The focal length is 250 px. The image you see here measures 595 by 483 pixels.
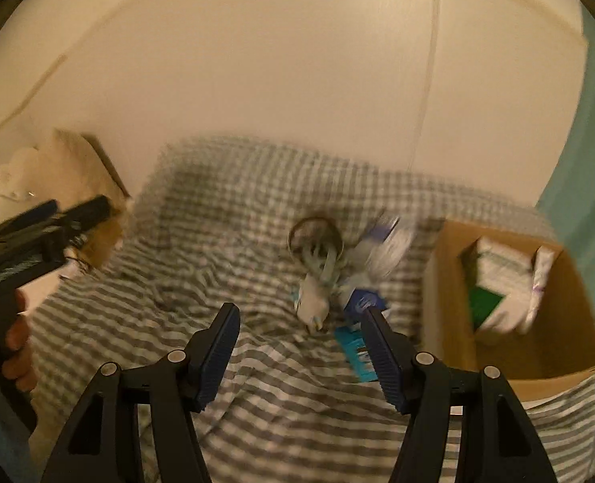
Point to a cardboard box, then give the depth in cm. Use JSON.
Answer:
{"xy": [442, 297], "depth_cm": 21.0}

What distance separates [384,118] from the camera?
0.35m

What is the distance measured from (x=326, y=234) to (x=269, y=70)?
293 millimetres

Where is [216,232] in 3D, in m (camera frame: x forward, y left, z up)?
(0.375, 0.128, 0.014)

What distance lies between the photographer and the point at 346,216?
37.4 cm

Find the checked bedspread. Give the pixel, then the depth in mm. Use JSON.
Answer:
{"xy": [222, 263], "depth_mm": 343}

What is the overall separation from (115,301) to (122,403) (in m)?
0.28

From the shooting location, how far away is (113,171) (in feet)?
2.07

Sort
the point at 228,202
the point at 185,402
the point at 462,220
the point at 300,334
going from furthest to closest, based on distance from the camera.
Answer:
the point at 228,202
the point at 462,220
the point at 300,334
the point at 185,402

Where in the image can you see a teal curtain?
(582, 143)

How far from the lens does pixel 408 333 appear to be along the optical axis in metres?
0.26

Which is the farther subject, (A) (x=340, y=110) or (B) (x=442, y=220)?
(A) (x=340, y=110)

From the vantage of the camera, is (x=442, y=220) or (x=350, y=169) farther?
(x=350, y=169)

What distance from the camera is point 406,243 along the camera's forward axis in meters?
0.30

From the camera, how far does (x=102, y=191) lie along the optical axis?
0.57 meters

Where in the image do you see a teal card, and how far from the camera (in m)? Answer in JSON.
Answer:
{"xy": [357, 352], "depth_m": 0.238}

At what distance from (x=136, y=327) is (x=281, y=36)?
18.02 inches

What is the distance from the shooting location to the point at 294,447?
145 mm

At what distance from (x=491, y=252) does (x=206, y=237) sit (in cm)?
39.3

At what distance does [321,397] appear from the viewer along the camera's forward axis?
185mm

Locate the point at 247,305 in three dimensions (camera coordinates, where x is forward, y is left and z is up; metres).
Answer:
(0.304, 0.065, -0.081)
